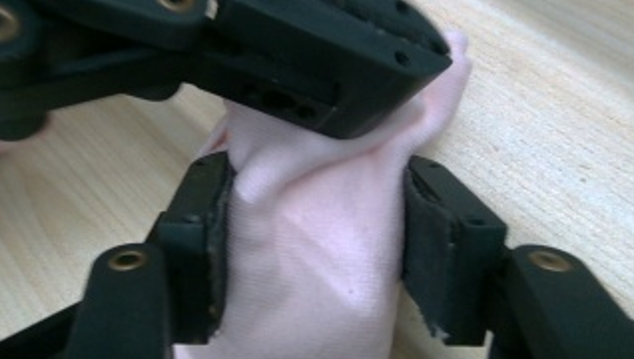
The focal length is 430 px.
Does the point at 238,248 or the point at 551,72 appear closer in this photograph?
the point at 238,248

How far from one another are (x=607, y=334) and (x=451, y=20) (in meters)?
0.10

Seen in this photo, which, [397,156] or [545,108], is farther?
[545,108]

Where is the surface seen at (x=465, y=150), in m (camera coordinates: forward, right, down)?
(0.116, 0.038, -0.008)

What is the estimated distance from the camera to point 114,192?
123 mm

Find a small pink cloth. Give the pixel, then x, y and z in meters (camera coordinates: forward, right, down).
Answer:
(314, 262), at (0.080, -0.001, 0.015)

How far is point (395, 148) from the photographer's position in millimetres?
90

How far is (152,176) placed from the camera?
4.84 inches

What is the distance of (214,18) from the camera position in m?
0.06

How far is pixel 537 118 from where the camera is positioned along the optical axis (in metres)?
0.12

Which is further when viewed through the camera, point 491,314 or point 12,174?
point 12,174

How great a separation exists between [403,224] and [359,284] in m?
0.01

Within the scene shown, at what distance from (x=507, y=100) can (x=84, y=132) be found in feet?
0.41

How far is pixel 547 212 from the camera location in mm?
110

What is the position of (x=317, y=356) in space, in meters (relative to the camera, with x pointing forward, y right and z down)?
(0.078, 0.000, 0.031)

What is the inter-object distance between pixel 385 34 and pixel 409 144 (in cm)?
3.2

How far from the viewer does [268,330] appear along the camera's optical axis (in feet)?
0.26

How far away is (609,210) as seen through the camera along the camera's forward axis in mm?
109
